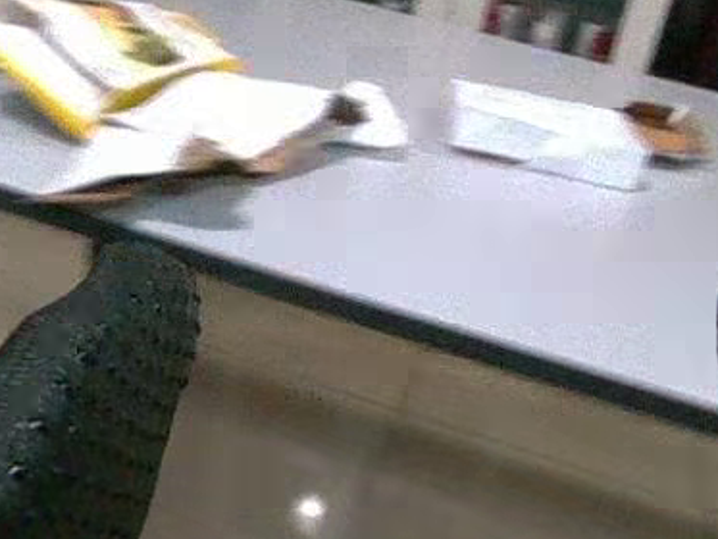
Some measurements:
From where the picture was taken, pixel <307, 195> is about 44.4 cm away.
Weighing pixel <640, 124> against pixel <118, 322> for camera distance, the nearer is pixel <118, 322>.
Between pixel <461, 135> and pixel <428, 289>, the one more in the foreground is pixel <428, 289>.
